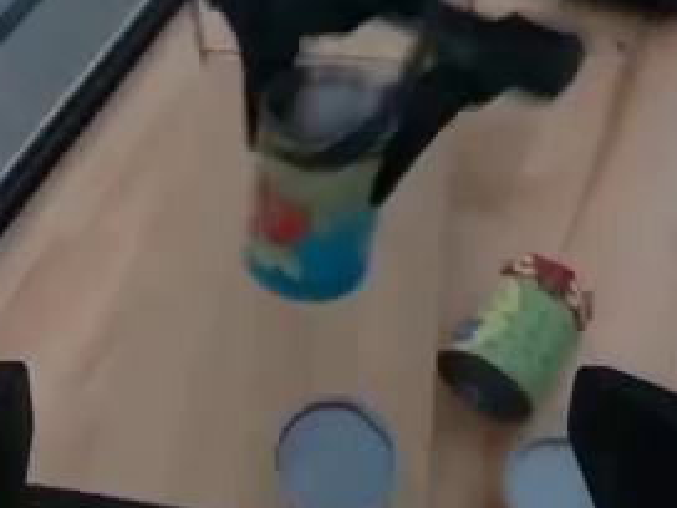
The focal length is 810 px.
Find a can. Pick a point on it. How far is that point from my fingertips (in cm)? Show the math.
Where the fingertips would meet: at (319, 410), depth ≈ 11.0 cm
Can: at (501, 362), depth ≈ 46.8 cm
Forward = object depth − fingertip depth = 46.8 − 11.0 = 35.8 cm
Right of the fingertips ≈ 13.9 cm
Down from the fingertips ≈ 3.5 cm
Straight-line distance = √(forward² + right² + down²) = √(35.8² + 13.9² + 3.5²) = 38.6 cm
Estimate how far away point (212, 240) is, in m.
0.55
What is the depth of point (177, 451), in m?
0.47
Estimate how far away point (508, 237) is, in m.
0.57
